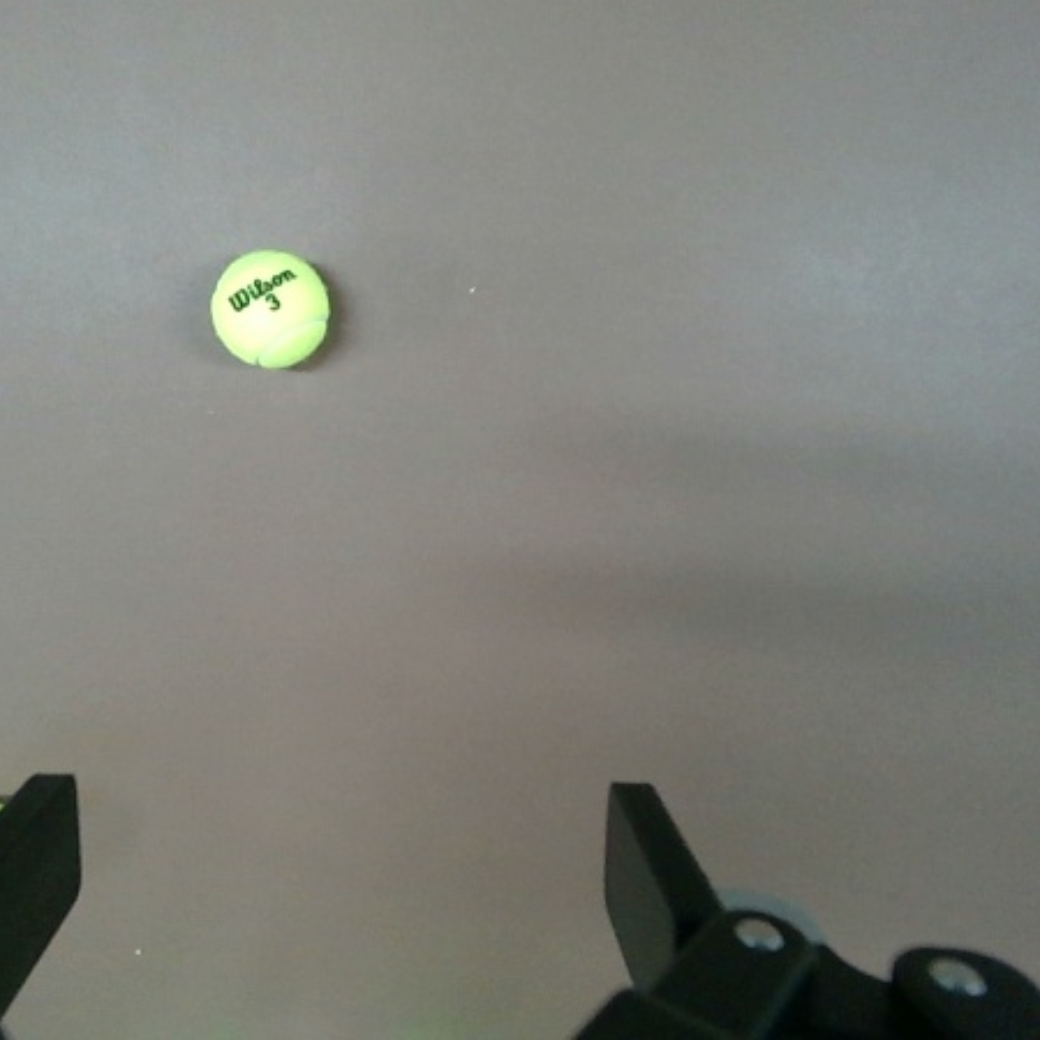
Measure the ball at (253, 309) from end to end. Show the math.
Real span ≈ 6.9 cm
Edge pixels: (211, 309), (331, 309)
Span in pixels = 331 − 211 = 120 px
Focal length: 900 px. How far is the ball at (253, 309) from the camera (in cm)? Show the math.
Distance from the camera = focal length × real span ÷ span in pixels = 900 × 6.9 ÷ 120 = 51.8 cm
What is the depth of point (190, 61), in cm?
54.1
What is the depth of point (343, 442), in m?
0.583
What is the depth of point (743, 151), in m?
0.542
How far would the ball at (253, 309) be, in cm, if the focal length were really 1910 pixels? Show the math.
Distance from the camera = focal length × real span ÷ span in pixels = 1910 × 6.9 ÷ 120 = 109.8 cm
